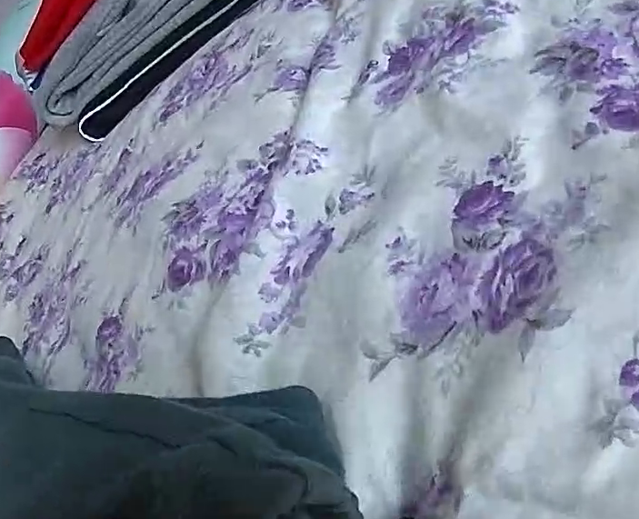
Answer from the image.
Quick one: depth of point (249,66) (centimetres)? about 28.8 centimetres
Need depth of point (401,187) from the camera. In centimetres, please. about 15.5 centimetres
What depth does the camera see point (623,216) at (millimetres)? about 106 millimetres
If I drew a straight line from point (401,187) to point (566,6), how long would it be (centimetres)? about 8.8 centimetres
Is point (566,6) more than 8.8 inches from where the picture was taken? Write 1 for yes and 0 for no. 0
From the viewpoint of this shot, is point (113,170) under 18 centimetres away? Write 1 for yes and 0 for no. 0
